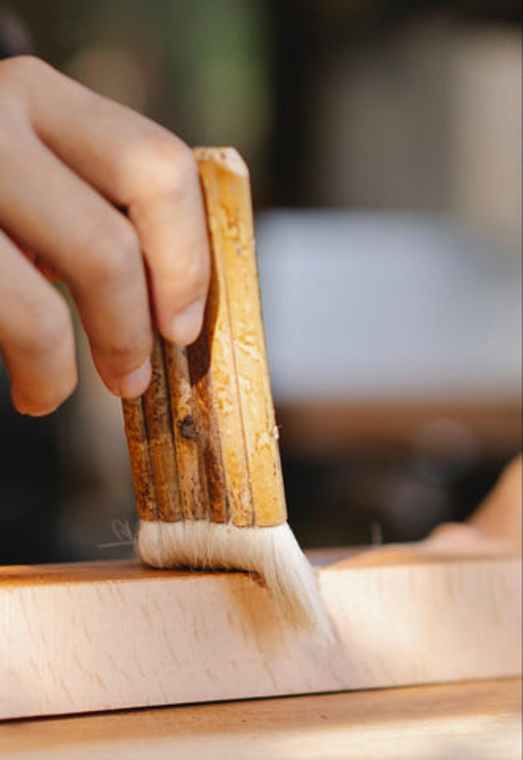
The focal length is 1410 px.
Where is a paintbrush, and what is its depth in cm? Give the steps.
Position in the image: (219, 425)
Opposite edges: (209, 149), (224, 567)
Span in pixels = √((224 - 209)² + (567 - 149)²) = 418 px
Physical span ≈ 12.0 cm
Depth = focal length × physical span / span in pixels = 1410 × 12.0 / 418 = 40.5 cm
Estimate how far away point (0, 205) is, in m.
0.362
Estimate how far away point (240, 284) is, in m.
0.389
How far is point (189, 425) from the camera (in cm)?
41.0
